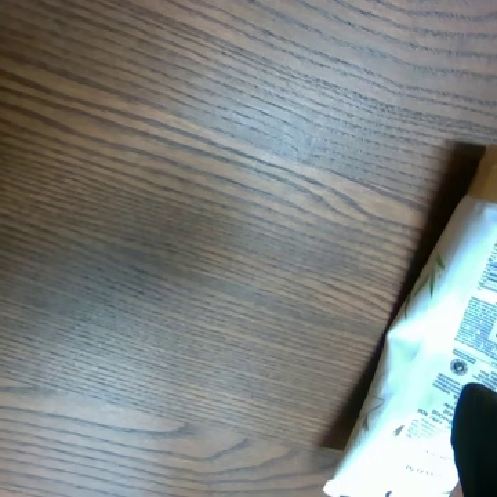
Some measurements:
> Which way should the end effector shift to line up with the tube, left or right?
right
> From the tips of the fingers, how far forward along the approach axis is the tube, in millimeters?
123 millimeters
